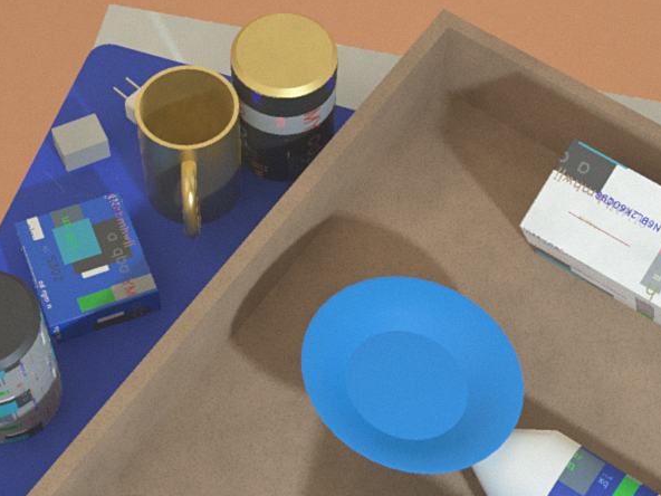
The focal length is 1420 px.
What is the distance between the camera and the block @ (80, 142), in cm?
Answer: 104.0
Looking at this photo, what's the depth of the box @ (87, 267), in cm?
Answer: 97.8
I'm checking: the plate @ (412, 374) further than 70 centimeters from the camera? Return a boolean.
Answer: true
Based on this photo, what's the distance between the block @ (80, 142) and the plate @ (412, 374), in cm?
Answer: 31.3
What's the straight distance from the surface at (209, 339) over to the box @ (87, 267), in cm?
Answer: 10.5
